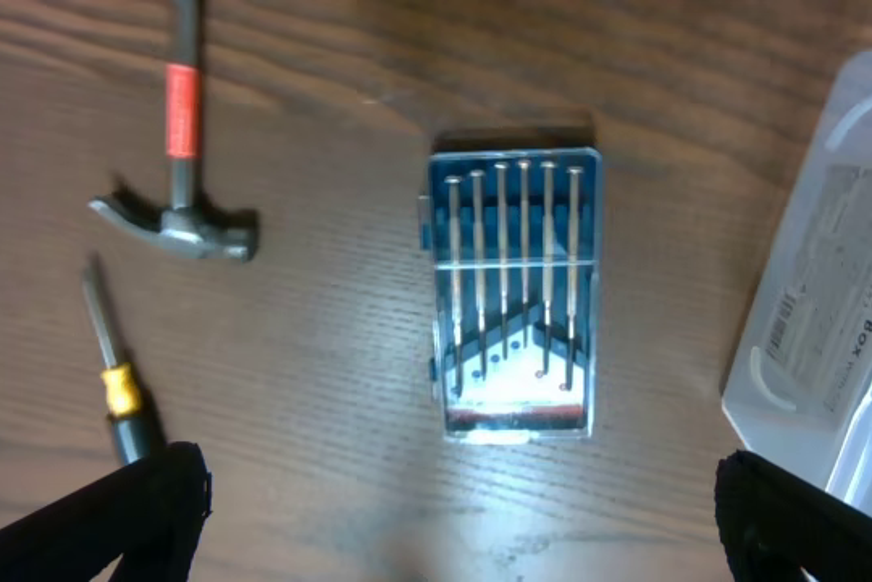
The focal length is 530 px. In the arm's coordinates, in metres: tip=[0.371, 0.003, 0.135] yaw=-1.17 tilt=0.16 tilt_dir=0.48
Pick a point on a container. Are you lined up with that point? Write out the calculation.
Container: at (850, 398)
Going straight down, the gripper lands at: (466, 278)
Gap right in the picture ~ 0.113 m
Gap up in the picture ~ -0.012 m
Picture right, in the arm's axes = (cos(yaw), sin(yaw)) = (cos(-1.17), sin(-1.17)) = (0.390, -0.921)
Picture up, in the arm's axes = (-sin(yaw), cos(yaw)) = (0.921, 0.390)
Move = gap right * picture right + gap up * picture up = 0.113 * (0.390, -0.921) + (-0.012) * (0.921, 0.390) = (0.033, -0.109) m
Goal = tip + move = (0.371, 0.003) + (0.033, -0.109) = (0.404, -0.106) m
Length of the move = sqrt(0.033**2 + (-0.109)**2) = 0.114 m
Lined up (within 0.02 m)? 0.114 >= 0.02, so no
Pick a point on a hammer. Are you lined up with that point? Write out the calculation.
Hammer: at (181, 233)
Going straight down, the gripper lands at: (466, 278)
Gap right in the picture ~ -0.119 m
Gap up in the picture ~ 0.018 m
Picture right, in the arm's axes = (cos(yaw), sin(yaw)) = (cos(-1.17), sin(-1.17)) = (0.390, -0.921)
Picture up, in the arm's axes = (-sin(yaw), cos(yaw)) = (0.921, 0.390)
Move = gap right * picture right + gap up * picture up = -0.119 * (0.390, -0.921) + 0.018 * (0.921, 0.390) = (-0.030, 0.117) m
Goal = tip + move = (0.371, 0.003) + (-0.030, 0.117) = (0.341, 0.120) m
Length of the move = sqrt((-0.030)**2 + 0.117**2) = 0.121 m
Lined up (within 0.02 m)? 0.121 >= 0.02, so no
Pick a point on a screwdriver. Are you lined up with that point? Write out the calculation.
Screwdriver: at (139, 438)
Going straight down, the gripper lands at: (466, 278)
Gap right in the picture ~ -0.159 m
Gap up in the picture ~ -0.085 m
Picture right, in the arm's axes = (cos(yaw), sin(yaw)) = (cos(-1.17), sin(-1.17)) = (0.390, -0.921)
Picture up, in the arm's axes = (-sin(yaw), cos(yaw)) = (0.921, 0.390)
Move = gap right * picture right + gap up * picture up = -0.159 * (0.390, -0.921) + (-0.085) * (0.921, 0.390) = (-0.140, 0.113) m
Goal = tip + move = (0.371, 0.003) + (-0.140, 0.113) = (0.231, 0.116) m
Length of the move = sqrt((-0.140)**2 + 0.113**2) = 0.180 m
Lined up (within 0.02 m)? 0.180 >= 0.02, so no
